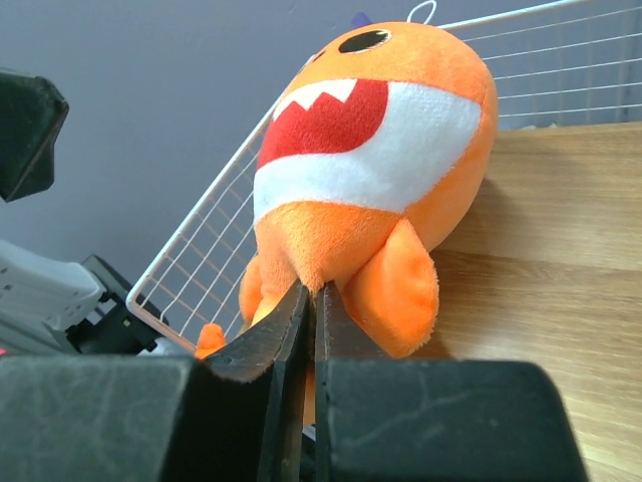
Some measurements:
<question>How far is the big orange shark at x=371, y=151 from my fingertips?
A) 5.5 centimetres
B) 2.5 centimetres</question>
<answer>A</answer>
